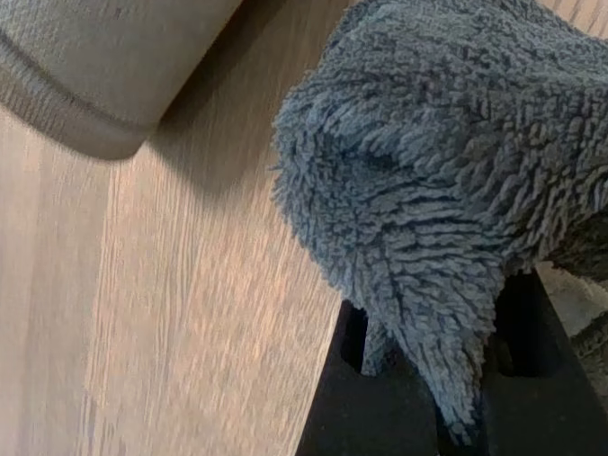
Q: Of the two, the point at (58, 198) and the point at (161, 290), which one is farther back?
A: I think the point at (58, 198).
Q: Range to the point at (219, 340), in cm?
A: Maybe 41.7 centimetres.
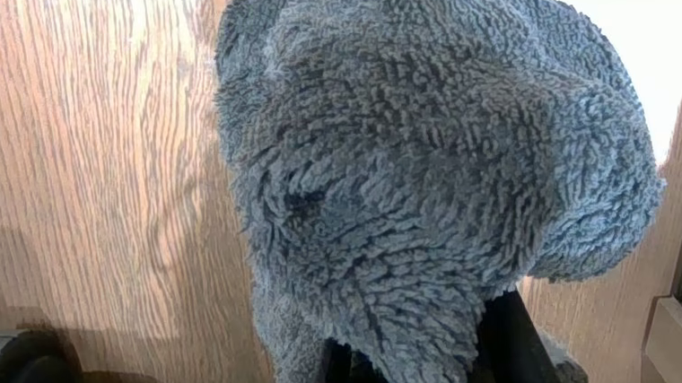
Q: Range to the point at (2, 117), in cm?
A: Maybe 46.8 centimetres.
